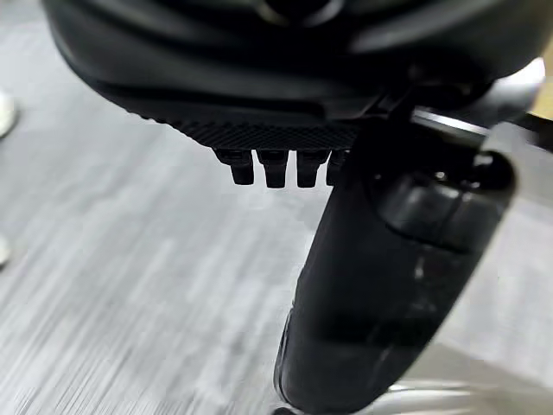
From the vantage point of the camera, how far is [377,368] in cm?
7.1

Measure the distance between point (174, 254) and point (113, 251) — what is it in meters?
0.16

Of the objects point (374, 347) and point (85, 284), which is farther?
point (85, 284)

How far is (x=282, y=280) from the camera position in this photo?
616 mm

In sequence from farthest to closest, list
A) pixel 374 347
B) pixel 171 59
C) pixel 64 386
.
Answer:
pixel 64 386, pixel 374 347, pixel 171 59

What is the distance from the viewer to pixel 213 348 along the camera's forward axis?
581 mm

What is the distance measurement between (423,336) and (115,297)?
28.80 inches

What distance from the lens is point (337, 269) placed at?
0.06 metres

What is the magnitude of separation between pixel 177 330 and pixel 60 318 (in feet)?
0.94

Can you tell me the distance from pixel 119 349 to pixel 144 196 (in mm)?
369

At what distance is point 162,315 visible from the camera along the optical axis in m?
0.61

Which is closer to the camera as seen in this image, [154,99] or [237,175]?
[154,99]

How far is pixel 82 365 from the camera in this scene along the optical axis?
0.58 metres

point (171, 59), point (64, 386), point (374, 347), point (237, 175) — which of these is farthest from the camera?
point (64, 386)

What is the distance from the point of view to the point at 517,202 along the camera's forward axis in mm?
636

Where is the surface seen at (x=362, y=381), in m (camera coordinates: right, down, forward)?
(0.021, 0.047, 0.075)

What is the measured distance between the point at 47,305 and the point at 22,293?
83mm

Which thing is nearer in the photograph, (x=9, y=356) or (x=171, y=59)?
(x=171, y=59)

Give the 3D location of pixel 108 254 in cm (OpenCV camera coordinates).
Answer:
(-45.2, 9.0, 65.8)

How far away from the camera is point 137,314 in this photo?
2.007 ft

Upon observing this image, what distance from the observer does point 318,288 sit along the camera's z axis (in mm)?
68

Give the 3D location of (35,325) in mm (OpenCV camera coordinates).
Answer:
(-600, 253, 616)
